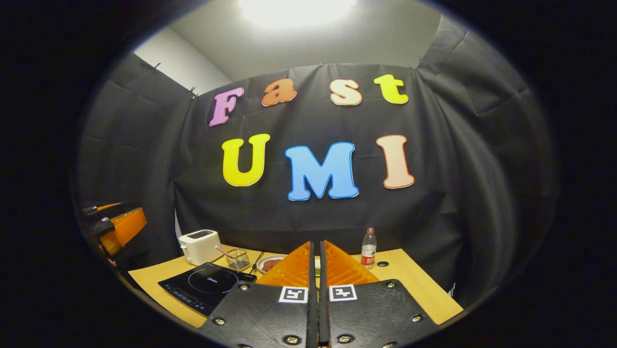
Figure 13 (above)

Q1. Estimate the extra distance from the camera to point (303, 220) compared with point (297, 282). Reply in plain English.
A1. I'd say 69 cm.

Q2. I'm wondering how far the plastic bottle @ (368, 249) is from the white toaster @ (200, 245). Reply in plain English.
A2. Around 73 cm.

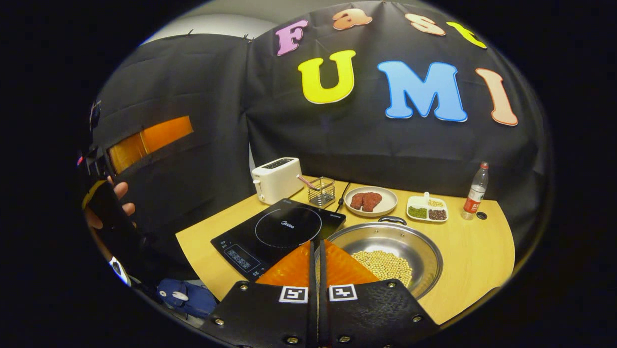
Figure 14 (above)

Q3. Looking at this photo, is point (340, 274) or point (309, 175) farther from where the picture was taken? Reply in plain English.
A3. point (309, 175)

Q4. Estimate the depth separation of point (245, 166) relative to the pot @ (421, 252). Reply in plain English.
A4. That's about 79 cm.

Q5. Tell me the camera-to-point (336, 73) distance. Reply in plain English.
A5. Roughly 61 cm.

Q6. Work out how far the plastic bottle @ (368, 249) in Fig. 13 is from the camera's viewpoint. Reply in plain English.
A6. It's about 54 cm away.

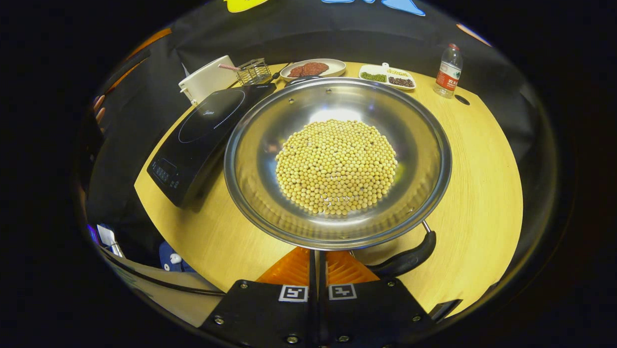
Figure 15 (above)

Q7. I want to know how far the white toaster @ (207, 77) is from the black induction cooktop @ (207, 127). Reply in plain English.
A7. About 33 cm.

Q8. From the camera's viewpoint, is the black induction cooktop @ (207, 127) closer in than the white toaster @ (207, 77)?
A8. yes

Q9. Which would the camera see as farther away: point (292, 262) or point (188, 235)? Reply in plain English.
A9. Point (188, 235), I'd say.

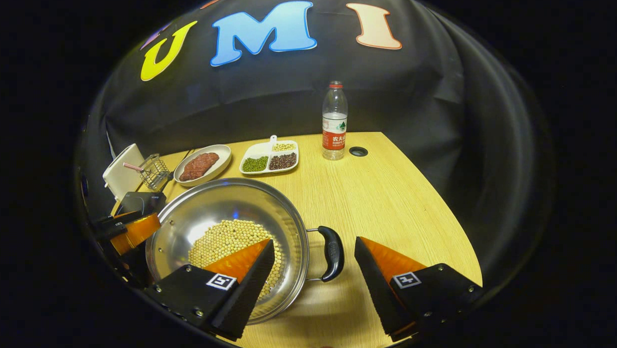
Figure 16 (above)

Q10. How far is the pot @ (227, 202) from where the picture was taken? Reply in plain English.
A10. Roughly 25 cm from the viewpoint.

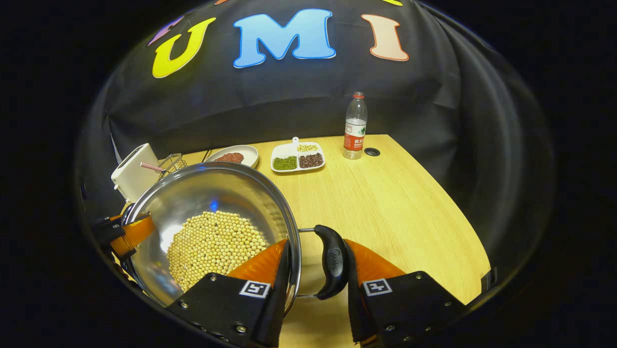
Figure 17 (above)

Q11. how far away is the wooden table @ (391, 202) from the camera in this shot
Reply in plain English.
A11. About 32 cm.

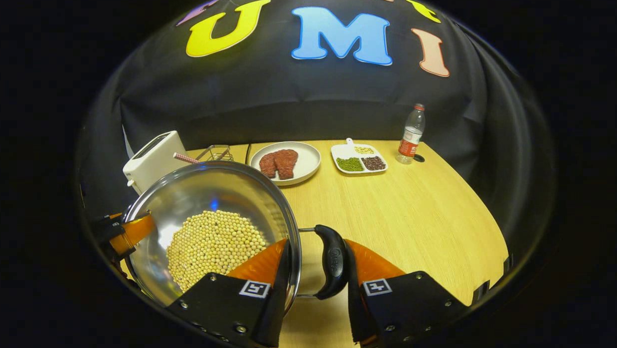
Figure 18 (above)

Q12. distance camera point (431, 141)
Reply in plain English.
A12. About 57 cm.

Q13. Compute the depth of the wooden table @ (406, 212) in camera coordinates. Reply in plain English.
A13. Looks like 30 cm.

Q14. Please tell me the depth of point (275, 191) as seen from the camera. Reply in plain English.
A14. Its depth is about 15 cm.

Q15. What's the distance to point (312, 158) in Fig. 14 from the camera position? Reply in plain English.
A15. 86 cm.

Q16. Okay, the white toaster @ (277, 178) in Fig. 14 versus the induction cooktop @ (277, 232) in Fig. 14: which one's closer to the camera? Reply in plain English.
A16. The nearer one is the induction cooktop.

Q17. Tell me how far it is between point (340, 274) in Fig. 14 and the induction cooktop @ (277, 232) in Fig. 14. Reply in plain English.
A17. Around 34 cm, point to point.

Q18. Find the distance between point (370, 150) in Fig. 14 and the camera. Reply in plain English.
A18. Its depth is about 66 cm.

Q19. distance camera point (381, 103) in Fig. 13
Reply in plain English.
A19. It's 77 cm away.

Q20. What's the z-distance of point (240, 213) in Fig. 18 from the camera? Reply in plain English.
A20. 20 cm from the camera.

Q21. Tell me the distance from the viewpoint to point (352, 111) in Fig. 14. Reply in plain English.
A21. Around 64 cm.

